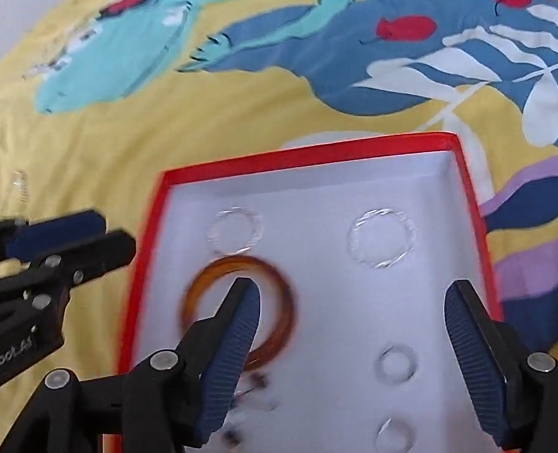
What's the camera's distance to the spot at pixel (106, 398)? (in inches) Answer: 2.9 inches
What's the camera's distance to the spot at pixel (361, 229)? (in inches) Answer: 9.3 inches
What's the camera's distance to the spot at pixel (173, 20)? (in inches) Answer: 19.7 inches
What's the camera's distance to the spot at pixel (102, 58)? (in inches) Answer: 20.0 inches
